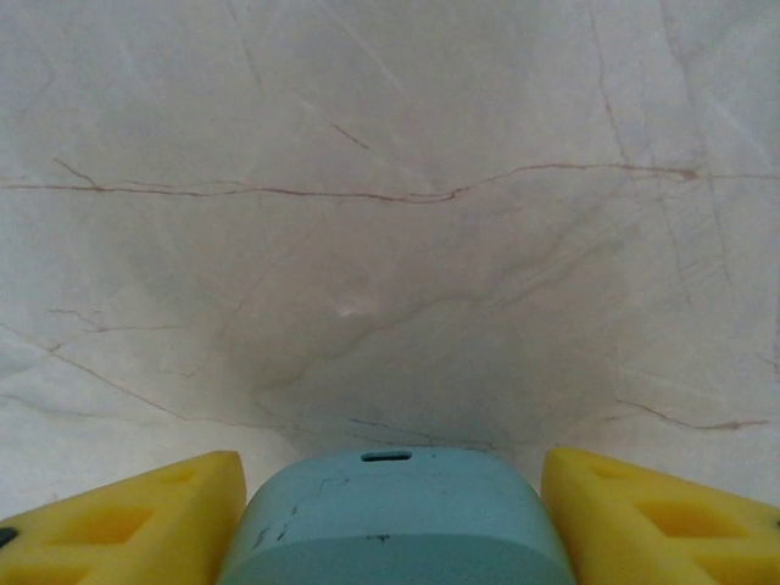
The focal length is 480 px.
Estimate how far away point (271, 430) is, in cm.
10.3
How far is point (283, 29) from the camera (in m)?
0.068
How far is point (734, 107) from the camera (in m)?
0.068
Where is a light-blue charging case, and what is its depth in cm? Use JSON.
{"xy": [410, 517], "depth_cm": 6.7}
